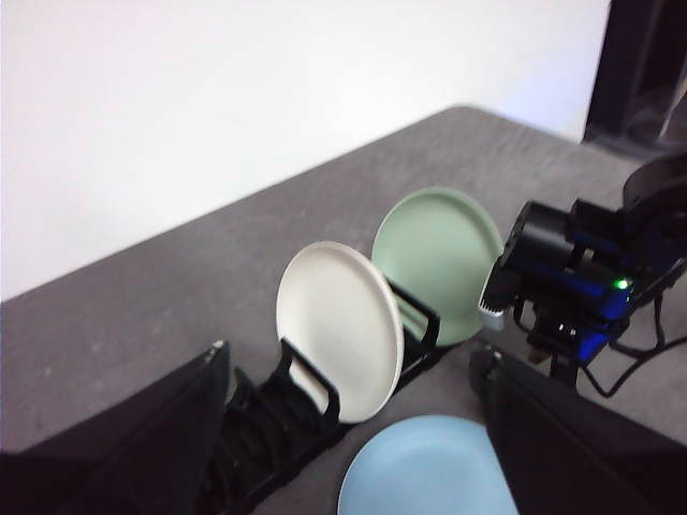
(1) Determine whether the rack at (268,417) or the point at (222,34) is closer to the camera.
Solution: the rack at (268,417)
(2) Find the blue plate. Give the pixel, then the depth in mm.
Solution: (430,473), 516 millimeters
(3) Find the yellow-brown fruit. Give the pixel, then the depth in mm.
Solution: no yellow-brown fruit visible
